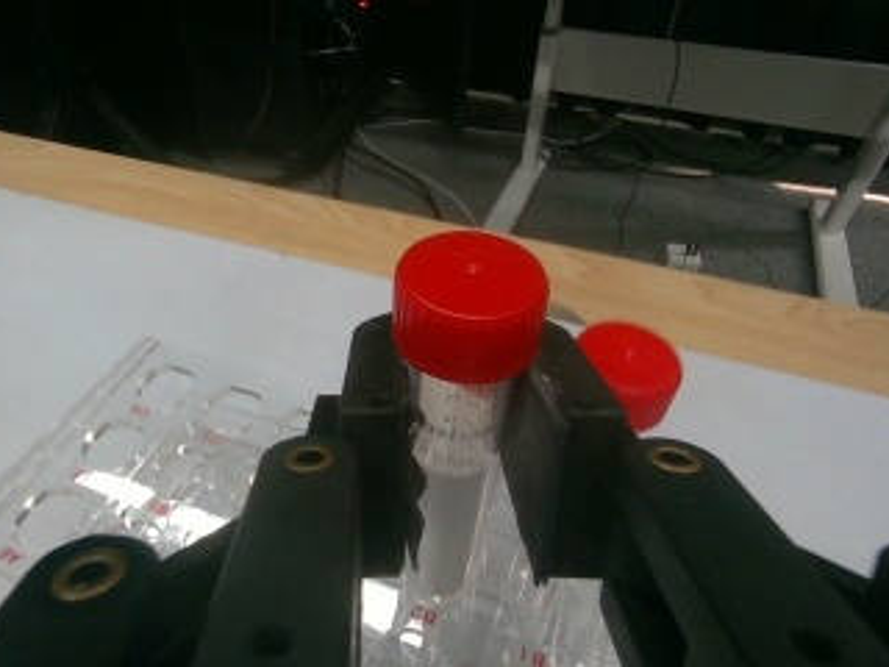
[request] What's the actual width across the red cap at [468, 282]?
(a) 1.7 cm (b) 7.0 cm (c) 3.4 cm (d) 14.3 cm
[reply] (a)
